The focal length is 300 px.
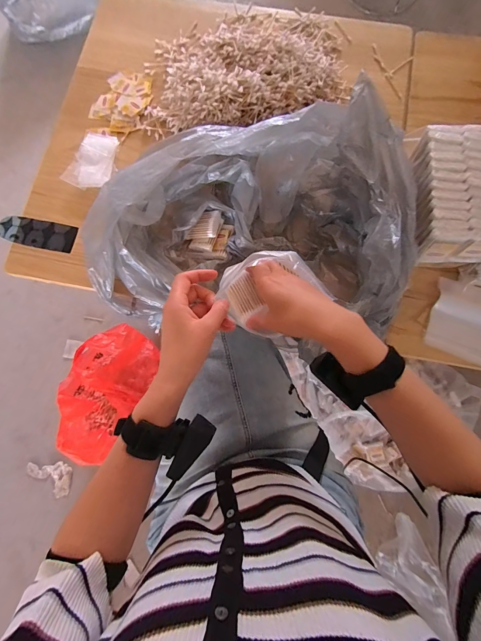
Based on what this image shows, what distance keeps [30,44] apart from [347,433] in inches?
75.28

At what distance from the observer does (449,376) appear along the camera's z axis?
0.919 m

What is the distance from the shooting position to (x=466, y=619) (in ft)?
0.687

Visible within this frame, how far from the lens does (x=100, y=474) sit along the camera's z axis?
30.2 cm

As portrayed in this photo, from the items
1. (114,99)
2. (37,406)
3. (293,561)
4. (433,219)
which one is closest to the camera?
(293,561)

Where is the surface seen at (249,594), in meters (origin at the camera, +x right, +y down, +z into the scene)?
(0.007, 0.216, 0.233)

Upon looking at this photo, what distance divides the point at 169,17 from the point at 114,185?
1.694ft

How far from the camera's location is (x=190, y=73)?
59.0cm

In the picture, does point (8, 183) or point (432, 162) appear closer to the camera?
point (432, 162)

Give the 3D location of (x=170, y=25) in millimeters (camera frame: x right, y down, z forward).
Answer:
(-167, -708, 709)

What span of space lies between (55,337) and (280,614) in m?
1.124

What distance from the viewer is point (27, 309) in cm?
110.6

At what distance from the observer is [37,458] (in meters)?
1.011

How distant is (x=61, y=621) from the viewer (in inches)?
9.11

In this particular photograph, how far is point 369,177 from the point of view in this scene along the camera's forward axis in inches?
18.09

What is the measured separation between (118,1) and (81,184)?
460 millimetres

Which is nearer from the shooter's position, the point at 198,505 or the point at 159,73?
the point at 198,505

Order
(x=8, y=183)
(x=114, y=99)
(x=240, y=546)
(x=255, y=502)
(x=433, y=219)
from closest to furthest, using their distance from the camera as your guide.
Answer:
1. (x=240, y=546)
2. (x=255, y=502)
3. (x=433, y=219)
4. (x=114, y=99)
5. (x=8, y=183)

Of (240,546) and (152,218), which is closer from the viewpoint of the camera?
(240,546)

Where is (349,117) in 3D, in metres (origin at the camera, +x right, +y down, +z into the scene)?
(0.173, -0.321, 0.468)

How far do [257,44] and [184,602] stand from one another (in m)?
0.848

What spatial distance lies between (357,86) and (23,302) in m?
1.232

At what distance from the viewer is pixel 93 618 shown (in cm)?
25.8
